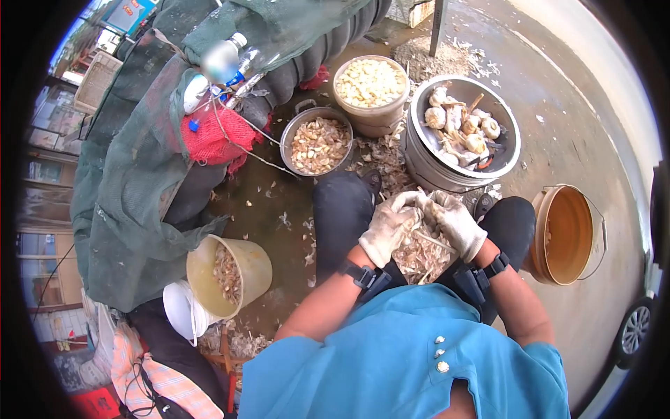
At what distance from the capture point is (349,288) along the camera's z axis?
33.0cm

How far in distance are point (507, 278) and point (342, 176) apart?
1.129 ft

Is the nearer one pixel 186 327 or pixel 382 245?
pixel 382 245

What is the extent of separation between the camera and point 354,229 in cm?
37.3

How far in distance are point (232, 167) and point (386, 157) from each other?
71.3 centimetres

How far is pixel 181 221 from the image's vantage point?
0.596 meters

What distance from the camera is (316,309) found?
0.318 metres

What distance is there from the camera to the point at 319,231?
16.17 inches

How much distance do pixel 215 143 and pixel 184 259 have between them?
21.74 inches

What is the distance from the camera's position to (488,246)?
0.910 feet

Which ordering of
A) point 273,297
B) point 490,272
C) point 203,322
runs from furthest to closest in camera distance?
point 273,297 > point 203,322 > point 490,272

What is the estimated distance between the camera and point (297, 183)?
3.025 feet

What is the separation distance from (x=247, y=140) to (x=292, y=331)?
0.392 meters

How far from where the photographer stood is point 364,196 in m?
0.415

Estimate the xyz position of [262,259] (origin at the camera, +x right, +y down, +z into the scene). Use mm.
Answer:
(-336, 192, 851)

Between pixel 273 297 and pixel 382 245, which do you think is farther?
pixel 273 297

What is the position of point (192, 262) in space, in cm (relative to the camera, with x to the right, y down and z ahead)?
(-61.0, 19.8, 70.1)

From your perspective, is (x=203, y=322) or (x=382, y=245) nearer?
(x=382, y=245)

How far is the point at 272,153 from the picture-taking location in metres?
0.962

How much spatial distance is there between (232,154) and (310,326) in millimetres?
424

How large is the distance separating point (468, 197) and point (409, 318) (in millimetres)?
685

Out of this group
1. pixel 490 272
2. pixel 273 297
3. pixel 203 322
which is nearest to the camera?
pixel 490 272

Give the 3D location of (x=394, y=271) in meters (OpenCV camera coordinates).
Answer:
(0.111, 0.122, 0.434)
